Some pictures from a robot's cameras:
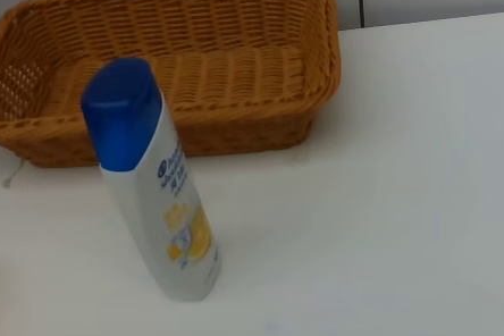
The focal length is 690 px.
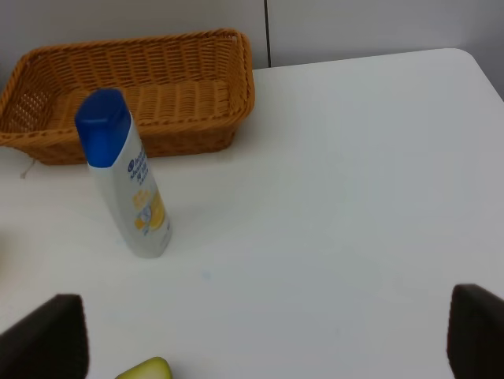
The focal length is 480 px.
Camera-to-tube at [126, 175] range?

about 38.8 cm

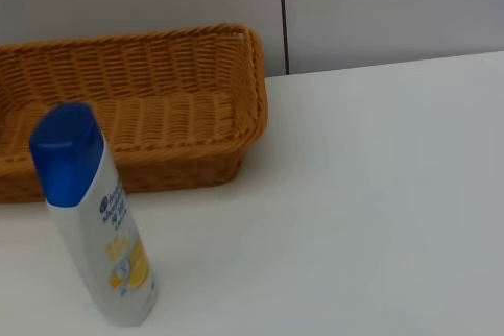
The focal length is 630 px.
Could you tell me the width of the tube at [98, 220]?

about 4.6 cm

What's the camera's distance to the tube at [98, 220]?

about 39.1 cm

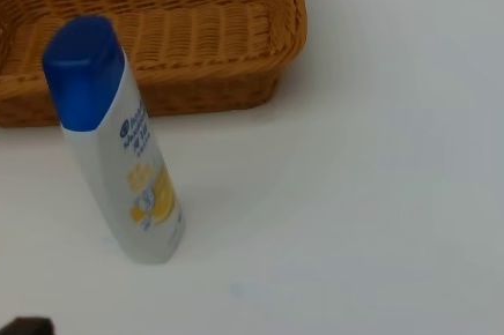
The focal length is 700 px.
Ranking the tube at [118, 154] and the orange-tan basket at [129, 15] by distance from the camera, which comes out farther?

the orange-tan basket

